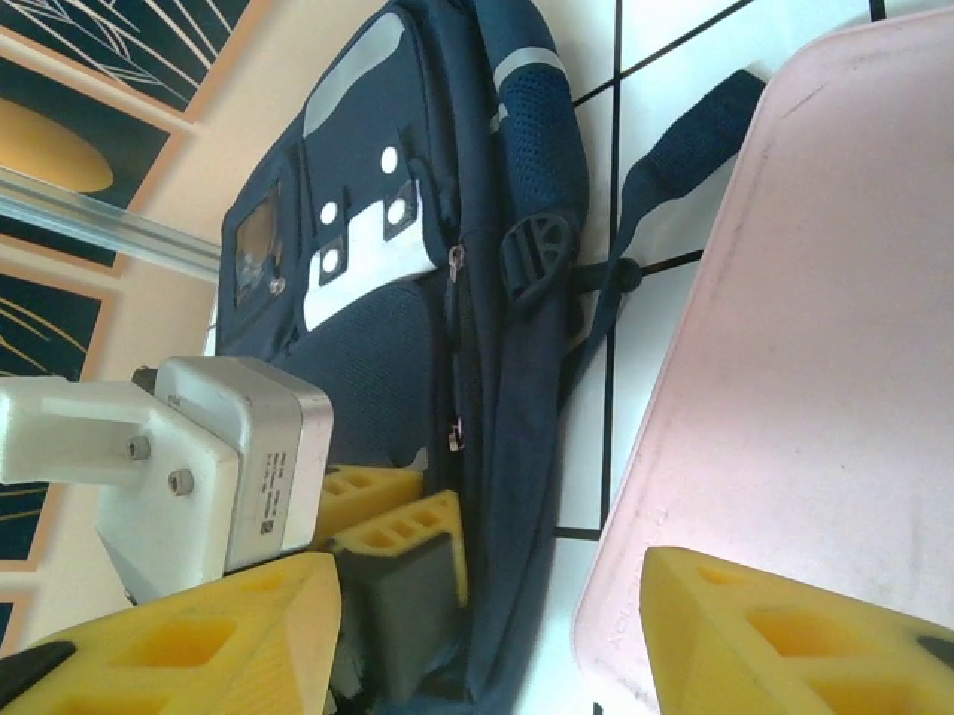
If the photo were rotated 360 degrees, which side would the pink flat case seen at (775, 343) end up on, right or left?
Right.
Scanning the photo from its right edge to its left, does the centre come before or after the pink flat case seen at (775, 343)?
After.
